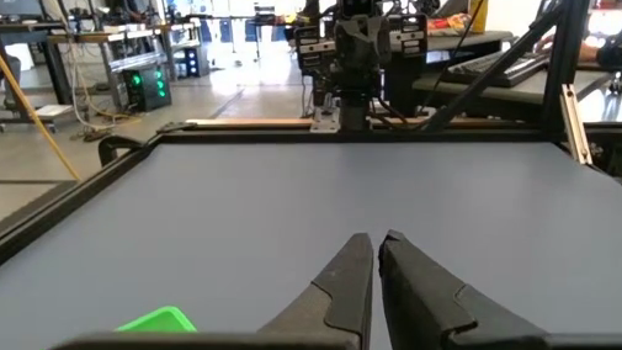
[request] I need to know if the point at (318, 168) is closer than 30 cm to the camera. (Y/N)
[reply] N
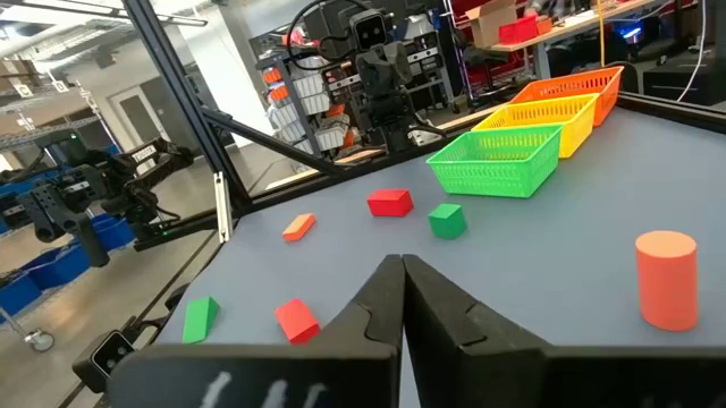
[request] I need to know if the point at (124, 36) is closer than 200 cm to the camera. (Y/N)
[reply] N
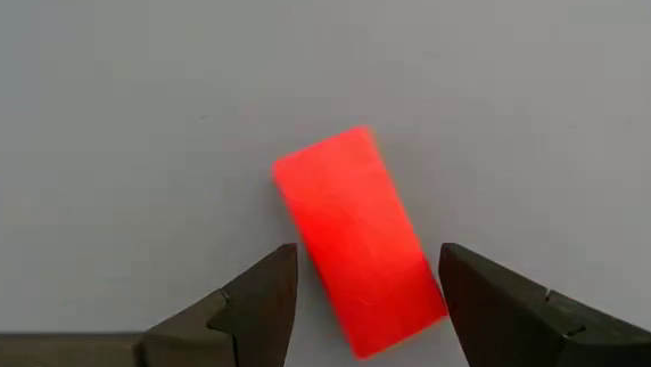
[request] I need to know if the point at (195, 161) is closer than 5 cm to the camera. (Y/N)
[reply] N
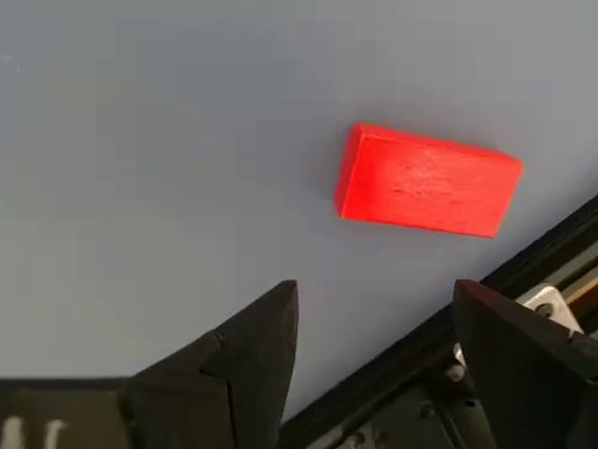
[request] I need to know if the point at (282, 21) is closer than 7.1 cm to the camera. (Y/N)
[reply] N
